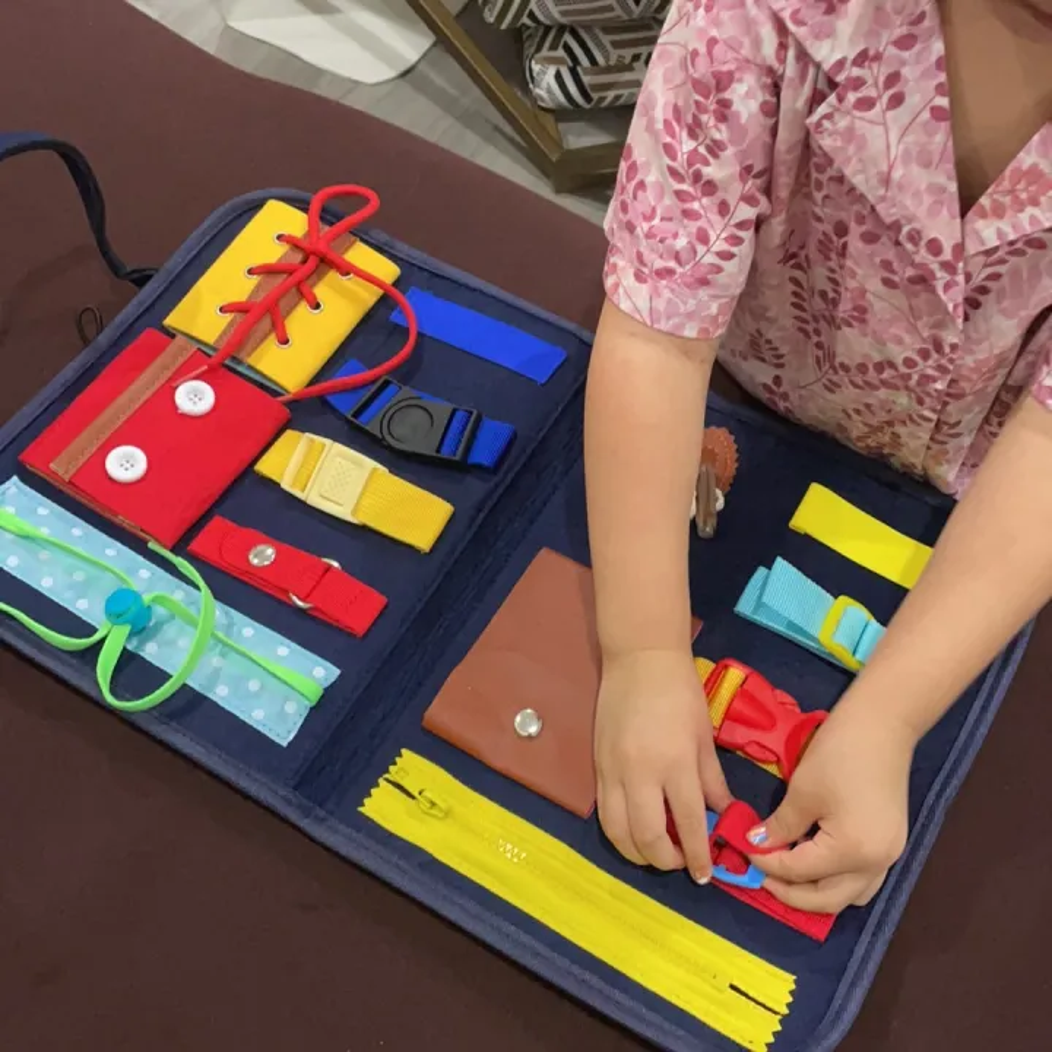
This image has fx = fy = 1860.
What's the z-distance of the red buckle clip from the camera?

85 cm

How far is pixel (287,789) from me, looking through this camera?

85 cm

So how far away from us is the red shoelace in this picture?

96 cm

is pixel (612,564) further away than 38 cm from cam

yes

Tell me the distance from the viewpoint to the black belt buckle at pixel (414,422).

93 cm

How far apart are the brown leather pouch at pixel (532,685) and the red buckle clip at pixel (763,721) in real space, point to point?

11 cm

